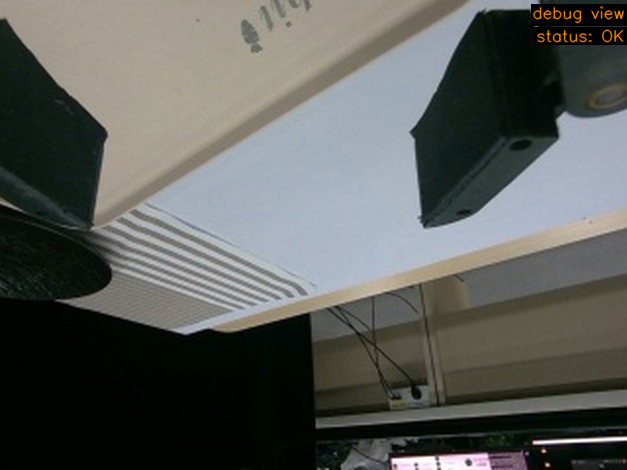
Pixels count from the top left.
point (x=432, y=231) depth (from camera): 43.0cm
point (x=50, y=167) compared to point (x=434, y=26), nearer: Point (x=50, y=167)
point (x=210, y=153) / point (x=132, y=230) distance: 16.4cm
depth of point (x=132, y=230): 41.1cm
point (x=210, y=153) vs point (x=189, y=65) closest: Point (x=189, y=65)
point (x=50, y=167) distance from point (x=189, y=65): 18.0cm
